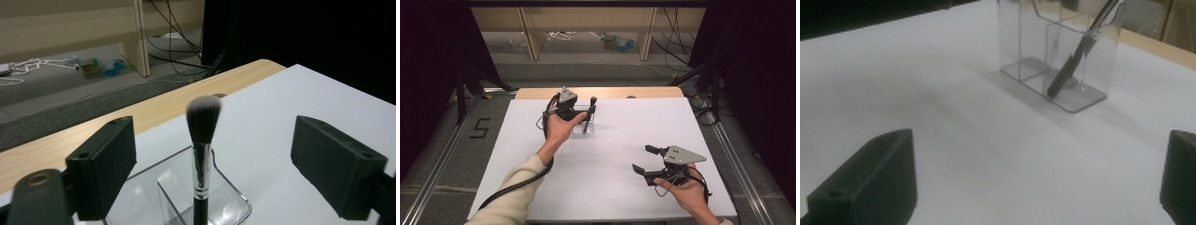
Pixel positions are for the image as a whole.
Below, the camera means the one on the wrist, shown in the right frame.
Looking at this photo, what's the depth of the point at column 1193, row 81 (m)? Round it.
Depth: 0.40 m.
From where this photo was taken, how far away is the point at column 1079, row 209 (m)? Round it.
Approximately 0.25 m.
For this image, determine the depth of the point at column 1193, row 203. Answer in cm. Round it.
9 cm, roughly.
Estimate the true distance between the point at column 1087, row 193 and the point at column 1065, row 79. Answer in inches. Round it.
I get 5 in.
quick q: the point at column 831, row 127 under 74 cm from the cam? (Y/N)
Y
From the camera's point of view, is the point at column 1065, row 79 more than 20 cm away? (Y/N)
Y
